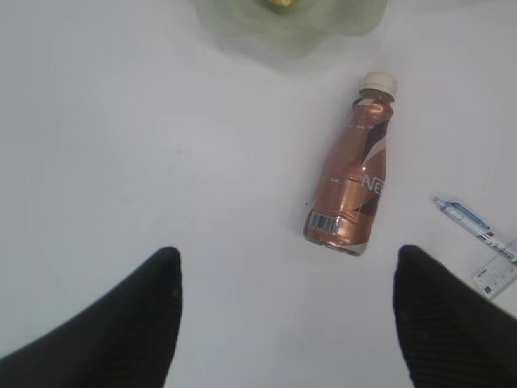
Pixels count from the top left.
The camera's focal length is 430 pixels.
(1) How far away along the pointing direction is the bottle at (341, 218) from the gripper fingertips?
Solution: Around 218 millimeters.
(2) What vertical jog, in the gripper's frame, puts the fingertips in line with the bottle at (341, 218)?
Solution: Down by 98 millimeters.
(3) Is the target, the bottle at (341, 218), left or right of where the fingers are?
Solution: Right.
